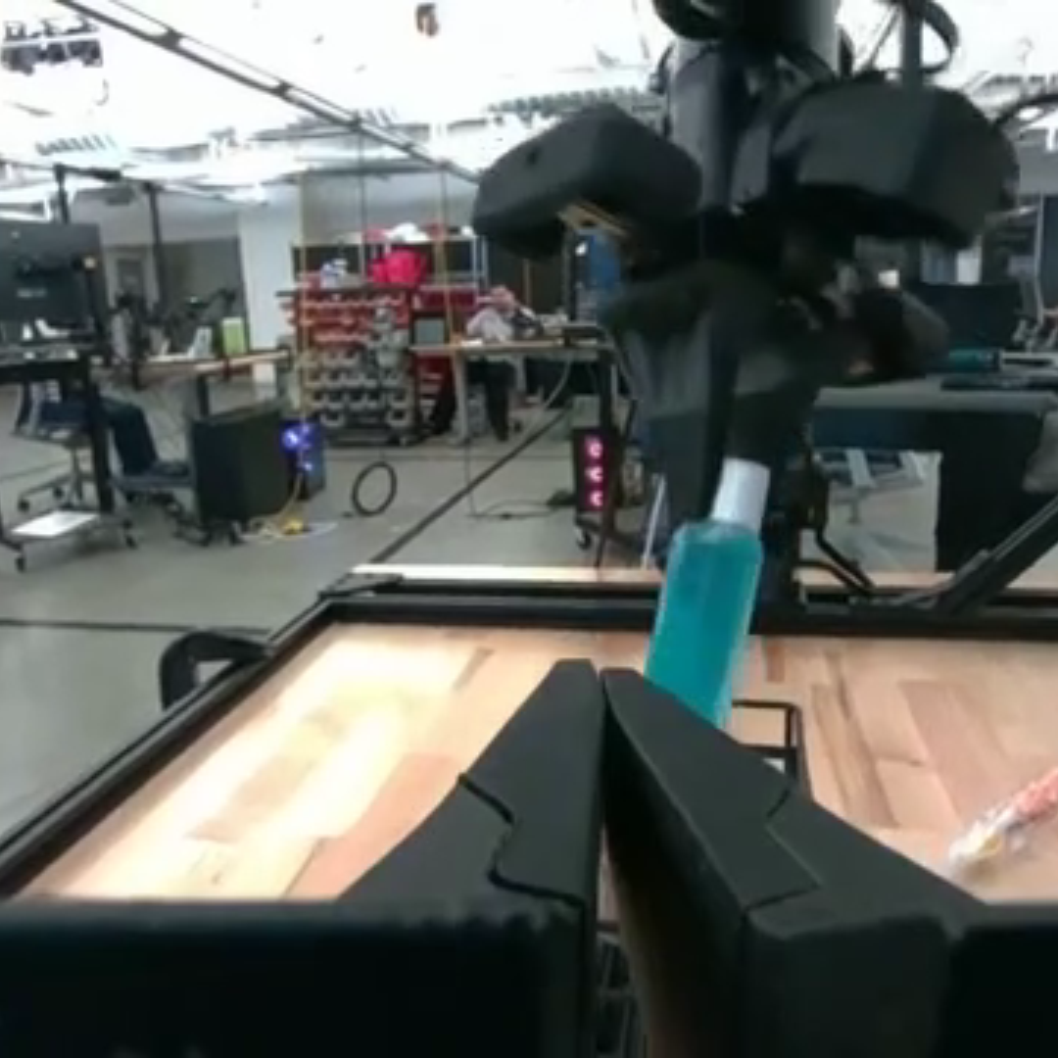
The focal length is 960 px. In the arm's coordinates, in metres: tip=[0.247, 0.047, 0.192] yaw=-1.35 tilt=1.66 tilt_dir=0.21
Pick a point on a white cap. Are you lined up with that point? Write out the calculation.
White cap: at (742, 498)
Where the gripper would land if it went straight down: below the picture
Error right in the picture ≈ 0.062 m
Error up in the picture ≈ 0.195 m
Picture right, in the arm's axes = (cos(yaw), sin(yaw)) = (cos(-1.35), sin(-1.35)) = (0.219, -0.976)
Picture up, in the arm's axes = (-sin(yaw), cos(yaw)) = (0.976, 0.219)
Move = error right × picture right + error up × picture up = 0.062 × (0.219, -0.976) + 0.195 × (0.976, 0.219) = (0.204, -0.018) m
New position = tip + move = (0.247, 0.047) + (0.204, -0.018) = (0.451, 0.029) m
Distance to move = √(0.204² + (-0.018)²) = 0.205 m
Lined up (within 0.02 m)? 0.205 ≥ 0.02, so no
